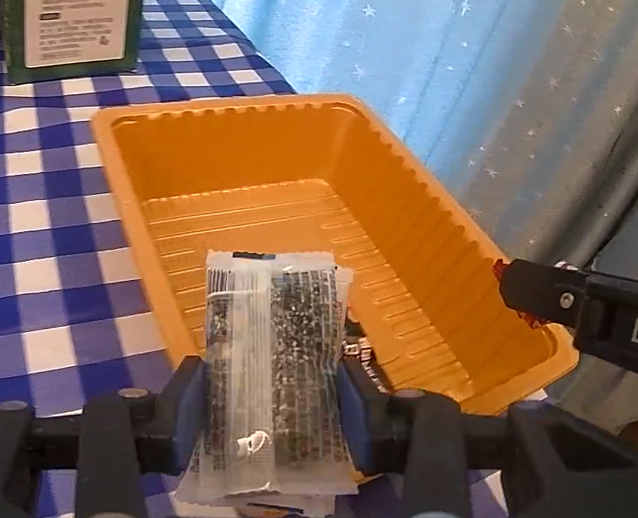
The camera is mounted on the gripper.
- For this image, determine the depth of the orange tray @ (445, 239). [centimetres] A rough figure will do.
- Roughly 36 centimetres.
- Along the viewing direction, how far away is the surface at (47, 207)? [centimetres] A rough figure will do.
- Looks like 35 centimetres.
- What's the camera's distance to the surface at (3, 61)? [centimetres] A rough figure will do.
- 46 centimetres.
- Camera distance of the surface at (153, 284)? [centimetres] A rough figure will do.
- 25 centimetres or so.
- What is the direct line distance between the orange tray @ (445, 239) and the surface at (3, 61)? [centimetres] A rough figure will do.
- approx 44 centimetres
